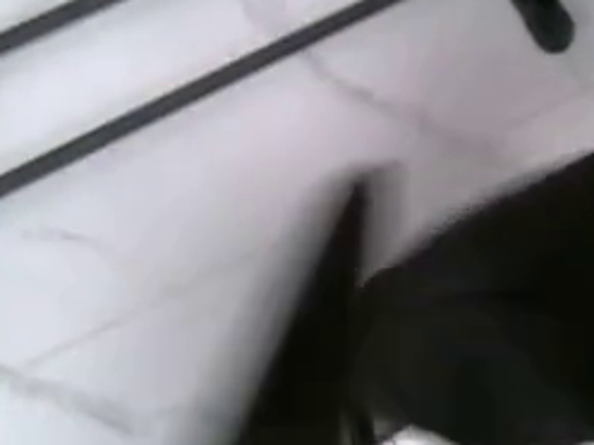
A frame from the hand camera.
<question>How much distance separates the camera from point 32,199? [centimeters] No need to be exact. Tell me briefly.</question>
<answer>The distance from the camera to point 32,199 is 81 cm.</answer>
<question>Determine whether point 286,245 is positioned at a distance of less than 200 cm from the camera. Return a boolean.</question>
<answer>True</answer>
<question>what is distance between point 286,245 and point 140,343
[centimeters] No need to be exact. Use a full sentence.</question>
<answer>Measured point to point, point 286,245 and point 140,343 are 16 cm apart.</answer>
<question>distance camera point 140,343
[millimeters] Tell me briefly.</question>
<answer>From the lens, point 140,343 is about 765 mm away.</answer>
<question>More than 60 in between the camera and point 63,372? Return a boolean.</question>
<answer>False</answer>
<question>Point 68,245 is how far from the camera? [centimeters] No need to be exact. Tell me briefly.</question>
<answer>The camera is separated from point 68,245 by 80 cm.</answer>
